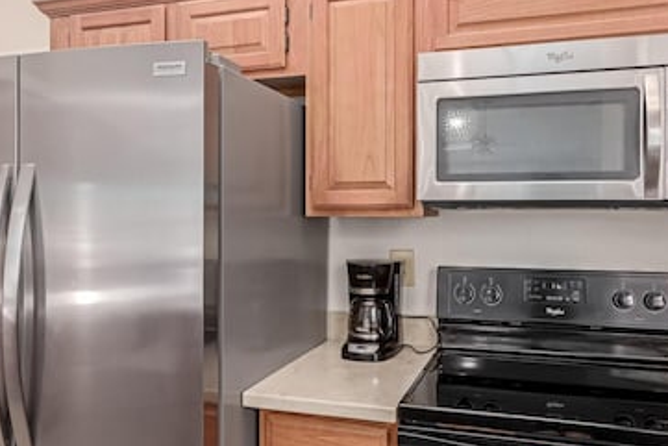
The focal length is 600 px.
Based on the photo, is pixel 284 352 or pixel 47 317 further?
pixel 284 352

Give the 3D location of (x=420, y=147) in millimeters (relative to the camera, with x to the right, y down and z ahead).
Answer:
(255, -220, 1714)

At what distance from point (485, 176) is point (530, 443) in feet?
2.32

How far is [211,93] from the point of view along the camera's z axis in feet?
4.73

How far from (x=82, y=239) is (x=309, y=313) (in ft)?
2.62

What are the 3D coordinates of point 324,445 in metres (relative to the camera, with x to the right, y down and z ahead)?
(-0.02, 0.56, 1.53)

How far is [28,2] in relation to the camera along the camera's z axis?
2810 mm

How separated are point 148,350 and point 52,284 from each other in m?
0.31

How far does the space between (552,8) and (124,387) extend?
4.90 ft

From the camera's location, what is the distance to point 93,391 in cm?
152

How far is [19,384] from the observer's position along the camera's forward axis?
5.07 ft

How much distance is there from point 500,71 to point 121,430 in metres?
1.36

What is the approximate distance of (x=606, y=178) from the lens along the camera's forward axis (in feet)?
5.05

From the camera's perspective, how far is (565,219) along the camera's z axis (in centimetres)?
193

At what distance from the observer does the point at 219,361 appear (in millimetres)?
1475

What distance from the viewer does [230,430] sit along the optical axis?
4.97 ft

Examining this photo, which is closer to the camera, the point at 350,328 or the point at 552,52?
the point at 552,52

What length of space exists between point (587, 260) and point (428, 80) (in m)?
0.80

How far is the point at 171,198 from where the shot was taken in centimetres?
144

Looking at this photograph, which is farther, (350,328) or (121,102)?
(350,328)

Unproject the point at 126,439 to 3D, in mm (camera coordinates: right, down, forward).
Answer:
(-502, 528, 1502)
